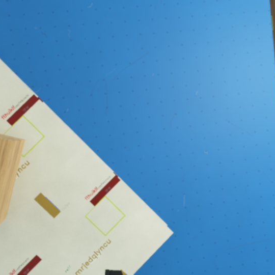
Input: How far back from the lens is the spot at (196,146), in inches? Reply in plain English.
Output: The z-distance from the camera to the spot at (196,146) is 10.6 in.
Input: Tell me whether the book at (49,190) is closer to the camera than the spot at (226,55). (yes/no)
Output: Yes
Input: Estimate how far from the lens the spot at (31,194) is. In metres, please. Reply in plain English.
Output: The spot at (31,194) appears at a camera distance of 0.227 m.
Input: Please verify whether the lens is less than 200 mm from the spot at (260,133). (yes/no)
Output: No
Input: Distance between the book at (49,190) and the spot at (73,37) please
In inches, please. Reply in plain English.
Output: In the real scene, the book at (49,190) and the spot at (73,37) are separated by 5.2 in, point to point.
